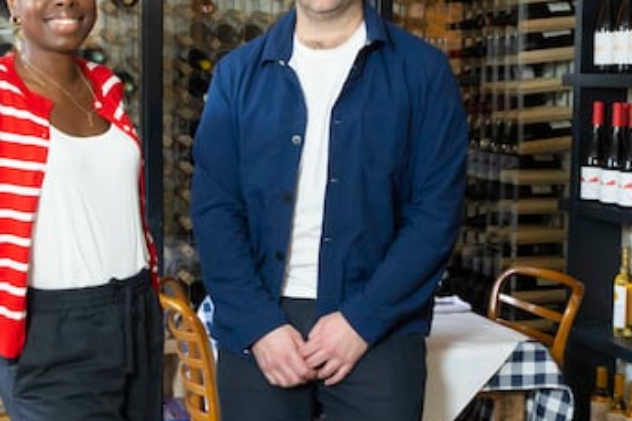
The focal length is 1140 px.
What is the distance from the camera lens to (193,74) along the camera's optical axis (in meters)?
3.66

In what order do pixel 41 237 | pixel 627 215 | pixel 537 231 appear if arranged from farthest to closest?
pixel 537 231, pixel 627 215, pixel 41 237

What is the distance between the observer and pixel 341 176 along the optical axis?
2215mm

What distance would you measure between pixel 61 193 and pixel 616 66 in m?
1.99

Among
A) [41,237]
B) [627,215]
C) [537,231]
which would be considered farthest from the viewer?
[537,231]

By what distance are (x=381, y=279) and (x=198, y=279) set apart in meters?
1.57

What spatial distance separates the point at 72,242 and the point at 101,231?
0.06 metres

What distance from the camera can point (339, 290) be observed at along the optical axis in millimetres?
2234

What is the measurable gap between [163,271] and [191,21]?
31.7 inches

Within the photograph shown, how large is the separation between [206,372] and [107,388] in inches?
22.4

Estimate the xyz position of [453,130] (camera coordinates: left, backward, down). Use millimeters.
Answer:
(-277, -2284, -161)

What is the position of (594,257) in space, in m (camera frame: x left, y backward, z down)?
(-0.90, -3.68, 0.15)

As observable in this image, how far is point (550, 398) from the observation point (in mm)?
2846

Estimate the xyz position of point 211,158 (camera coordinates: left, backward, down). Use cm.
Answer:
(21, -235, -11)

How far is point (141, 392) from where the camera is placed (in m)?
2.19

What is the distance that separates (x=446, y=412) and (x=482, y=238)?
1377 millimetres

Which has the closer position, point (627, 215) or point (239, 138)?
point (239, 138)

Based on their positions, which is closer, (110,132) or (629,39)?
(110,132)

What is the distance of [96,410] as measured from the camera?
2.11m

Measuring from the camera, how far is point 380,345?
224cm

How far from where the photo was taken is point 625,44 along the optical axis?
337 cm

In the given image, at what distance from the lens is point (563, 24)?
3.78 meters

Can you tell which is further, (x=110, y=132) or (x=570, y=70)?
(x=570, y=70)
